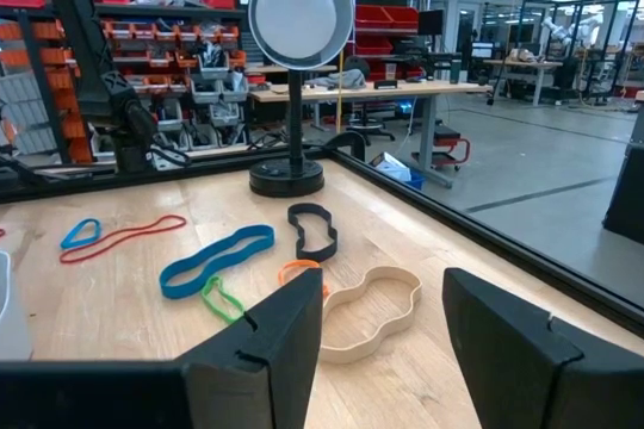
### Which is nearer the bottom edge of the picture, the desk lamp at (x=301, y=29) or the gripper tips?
The gripper tips

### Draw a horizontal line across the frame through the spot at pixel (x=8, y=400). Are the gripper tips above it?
Yes

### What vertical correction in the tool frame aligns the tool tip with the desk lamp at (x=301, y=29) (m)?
0.103 meters up

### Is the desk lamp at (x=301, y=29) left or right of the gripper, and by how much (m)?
0.063 meters left

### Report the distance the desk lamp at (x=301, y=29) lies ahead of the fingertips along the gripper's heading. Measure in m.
About 0.415 meters

